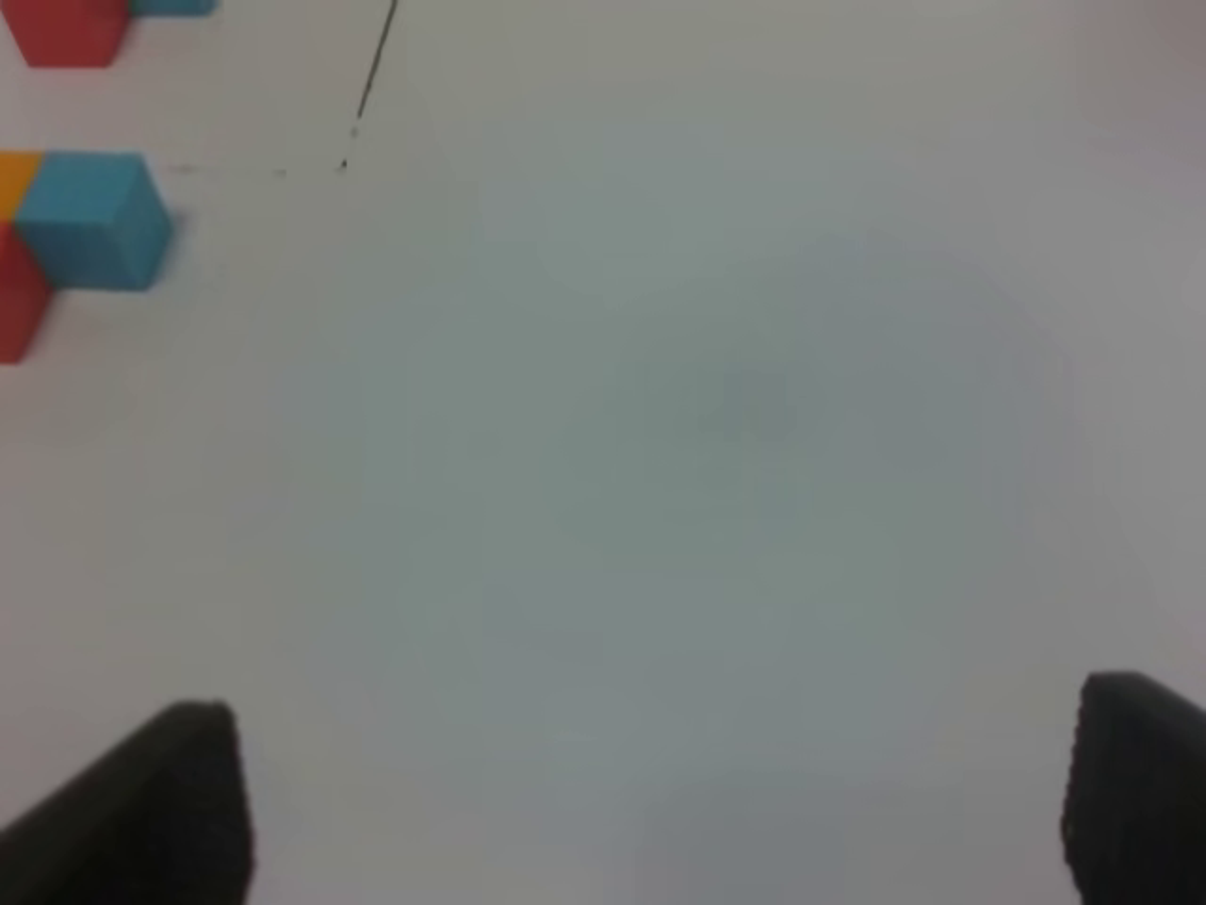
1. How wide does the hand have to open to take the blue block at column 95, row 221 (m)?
0.060
